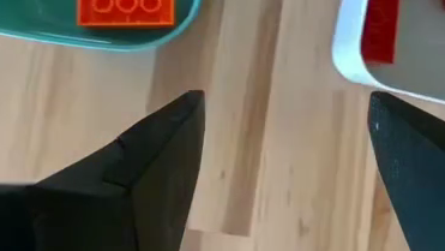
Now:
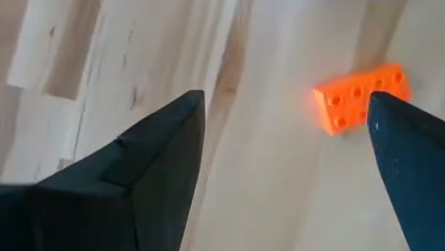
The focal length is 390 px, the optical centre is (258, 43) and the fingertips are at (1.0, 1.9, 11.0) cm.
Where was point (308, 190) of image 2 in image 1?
out of view
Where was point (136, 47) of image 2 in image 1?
[297, 182]
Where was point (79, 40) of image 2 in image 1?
[247, 178]
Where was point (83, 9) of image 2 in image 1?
[247, 150]
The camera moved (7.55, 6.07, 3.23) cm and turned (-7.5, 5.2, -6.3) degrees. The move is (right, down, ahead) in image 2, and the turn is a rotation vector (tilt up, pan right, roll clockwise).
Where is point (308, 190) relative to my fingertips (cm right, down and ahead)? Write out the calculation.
Match in image 1: out of view, so can't triangulate
Estimated depth ≈ 29.1 cm
Right of the camera = (x - centre x) · depth / focal length = (308 - 258) · 29.1 / 390 = 3.7 cm
Down from the camera = (y - centre y) · depth / focal length = (190 - 43) · 29.1 / 390 = 11.0 cm
Offset = (right, down, depth) - fingertips = (3.7, 11.0, 29.1) - (1.0, 1.9, 11.0) = (2.7, 9.1, 18.1) cm
Between the fingers? no
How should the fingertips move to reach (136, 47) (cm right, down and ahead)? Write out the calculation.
Match in image 1: (297, 182)
Lens distortion: small
Without the rotation = (297, 182) rotated by (7.5, -5.2, 6.3) degrees = (249, 128)
Shift in x = 249 - 136 = 113 px
Pixels from centre = 249 - 258 = -9 px
Depth = (focal length · move right - pixels from centre · move ahead) / shift = (390 · 7.55 - (-9) · 3.23) / 113 = (2944.5 - (-29.07)) / 113 = 2973.57 / 113 = 26.3 cm
Right of the camera = (x - centre x) · depth / focal length = (136 - 258) · 26.3 / 390 = -8.2 cm
Down from the camera = (y - centre y) · depth / focal length = (47 - 43) · 26.3 / 390 = 0.3 cm
Offset = (right, down, depth) - fingertips = (-8.2, 0.3, 26.3) - (1.0, 1.9, 11.0) = (-9.2, -1.6, 15.3) cm
Between the fingers? no
